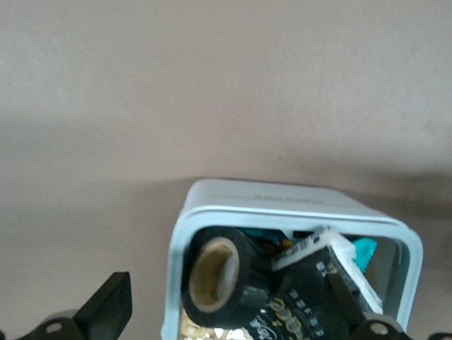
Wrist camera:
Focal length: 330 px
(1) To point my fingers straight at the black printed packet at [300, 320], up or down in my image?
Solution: down
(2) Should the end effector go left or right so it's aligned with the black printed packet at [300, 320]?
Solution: right
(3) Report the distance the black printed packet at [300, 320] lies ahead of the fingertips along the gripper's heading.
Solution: 15 millimetres
